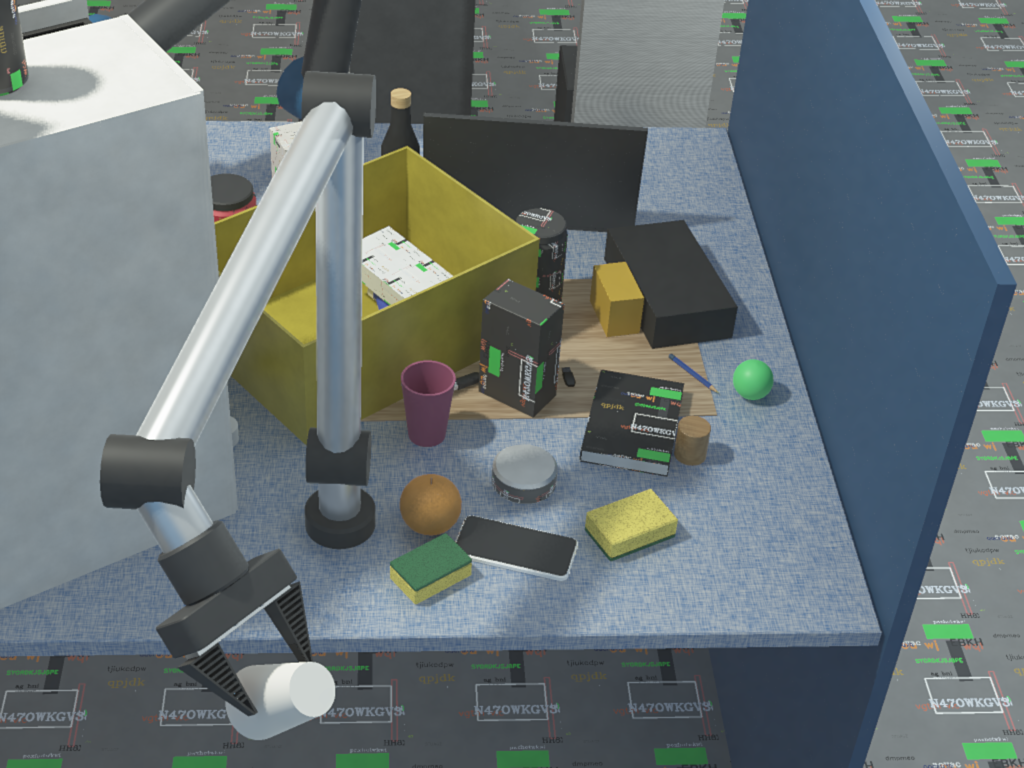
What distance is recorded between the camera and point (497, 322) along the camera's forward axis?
2.133 meters

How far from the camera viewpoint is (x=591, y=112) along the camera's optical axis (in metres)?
3.417

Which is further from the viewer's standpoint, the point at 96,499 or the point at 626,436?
the point at 626,436

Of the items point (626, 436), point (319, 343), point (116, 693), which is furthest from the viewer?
point (116, 693)

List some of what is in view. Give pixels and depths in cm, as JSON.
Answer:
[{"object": "pencil", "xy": [692, 372], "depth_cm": 227.6}, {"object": "plug", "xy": [466, 380], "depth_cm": 222.6}]

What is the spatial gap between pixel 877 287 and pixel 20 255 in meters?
1.012

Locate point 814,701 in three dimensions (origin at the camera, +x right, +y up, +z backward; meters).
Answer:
(0.428, -0.449, -2.255)

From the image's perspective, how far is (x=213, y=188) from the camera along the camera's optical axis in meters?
2.327

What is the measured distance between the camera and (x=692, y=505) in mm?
2081

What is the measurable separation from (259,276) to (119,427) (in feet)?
1.216

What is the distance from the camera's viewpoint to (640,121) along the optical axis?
343.9cm

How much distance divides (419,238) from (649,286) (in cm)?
37.5

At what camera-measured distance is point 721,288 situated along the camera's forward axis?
7.695 feet

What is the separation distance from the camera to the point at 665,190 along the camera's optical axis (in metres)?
2.651

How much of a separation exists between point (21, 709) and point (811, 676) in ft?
4.612

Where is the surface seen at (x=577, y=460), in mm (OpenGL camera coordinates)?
(88, -102, -2136)

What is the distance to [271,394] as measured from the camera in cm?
214.8

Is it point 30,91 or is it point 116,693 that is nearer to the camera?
point 30,91
